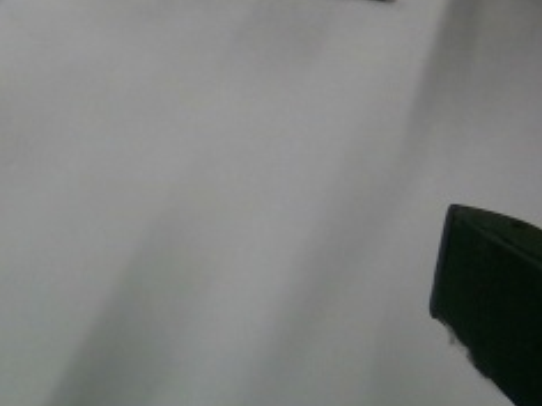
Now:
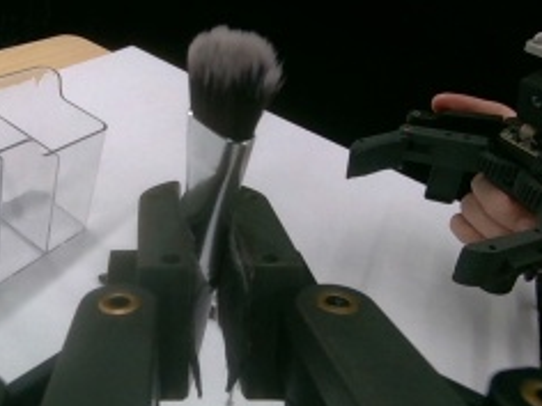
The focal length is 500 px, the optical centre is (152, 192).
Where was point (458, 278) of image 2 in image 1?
moved
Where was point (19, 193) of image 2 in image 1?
out of view
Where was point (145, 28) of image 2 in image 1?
out of view
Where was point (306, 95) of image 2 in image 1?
out of view
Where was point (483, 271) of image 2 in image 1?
moved
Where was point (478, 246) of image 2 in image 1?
moved
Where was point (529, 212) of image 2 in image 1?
out of view
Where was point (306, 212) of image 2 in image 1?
out of view
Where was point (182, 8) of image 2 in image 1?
out of view
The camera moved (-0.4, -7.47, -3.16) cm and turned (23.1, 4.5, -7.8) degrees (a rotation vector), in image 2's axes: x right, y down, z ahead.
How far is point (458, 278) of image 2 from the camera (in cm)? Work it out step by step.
Same point in image 1: it moved, so can't triangulate
Depth by eye: about 22.8 cm
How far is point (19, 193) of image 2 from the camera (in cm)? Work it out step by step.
Same point in image 1: out of view, so can't triangulate
Depth by eye: about 26.5 cm
